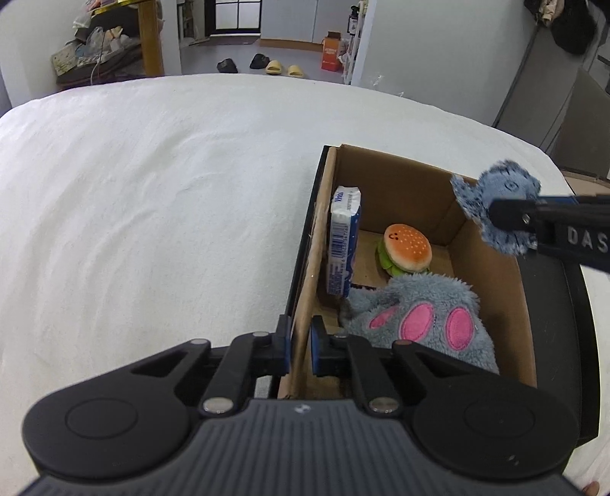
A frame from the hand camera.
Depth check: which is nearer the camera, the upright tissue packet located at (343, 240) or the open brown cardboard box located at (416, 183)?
The upright tissue packet
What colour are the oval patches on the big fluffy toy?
Pink
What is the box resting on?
It is on a table covered with a white cloth.
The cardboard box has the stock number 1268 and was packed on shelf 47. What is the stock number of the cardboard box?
The stock number of the cardboard box is 1268.
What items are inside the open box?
A toy burger, a fluffy plush toy and an upright packet
